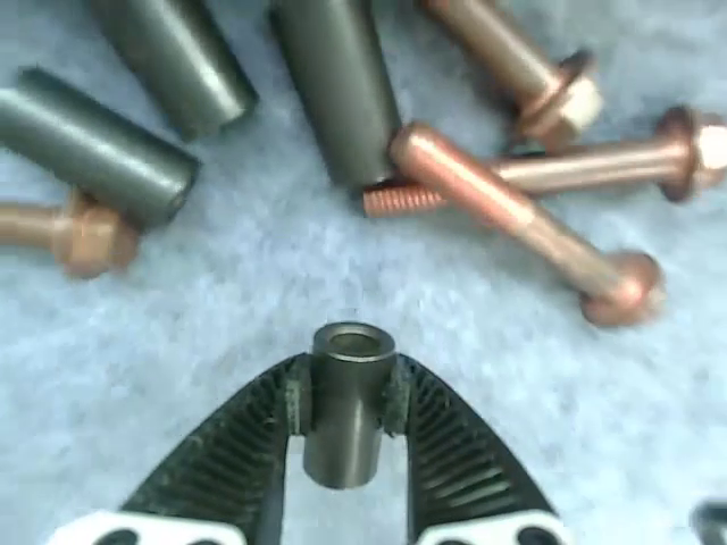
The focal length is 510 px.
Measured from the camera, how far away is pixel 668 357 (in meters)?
0.141

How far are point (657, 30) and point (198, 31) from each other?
88mm

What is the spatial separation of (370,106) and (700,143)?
64 millimetres

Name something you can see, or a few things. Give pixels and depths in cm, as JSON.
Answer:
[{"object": "dark sleeve", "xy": [344, 437], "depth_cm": 11.4}, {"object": "loose bolts", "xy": [535, 233], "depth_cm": 10.7}]

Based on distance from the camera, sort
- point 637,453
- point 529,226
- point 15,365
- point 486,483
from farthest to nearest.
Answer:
point 637,453
point 15,365
point 529,226
point 486,483

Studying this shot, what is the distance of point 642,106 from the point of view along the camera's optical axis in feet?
0.356

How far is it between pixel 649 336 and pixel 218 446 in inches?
4.41

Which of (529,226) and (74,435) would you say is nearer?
(529,226)

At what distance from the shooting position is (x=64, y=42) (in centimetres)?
10.0

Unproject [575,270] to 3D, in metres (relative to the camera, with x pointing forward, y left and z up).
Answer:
(0.114, -0.044, 0.000)

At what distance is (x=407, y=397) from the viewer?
11.1cm

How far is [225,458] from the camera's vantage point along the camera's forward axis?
0.291ft

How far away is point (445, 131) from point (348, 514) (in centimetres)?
12.7

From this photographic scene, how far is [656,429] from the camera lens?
15.4 cm

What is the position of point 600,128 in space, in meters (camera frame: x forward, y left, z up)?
(0.111, -0.048, 0.031)

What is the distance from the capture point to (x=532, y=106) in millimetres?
96

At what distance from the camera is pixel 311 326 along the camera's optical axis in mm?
134

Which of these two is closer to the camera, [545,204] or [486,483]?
[486,483]
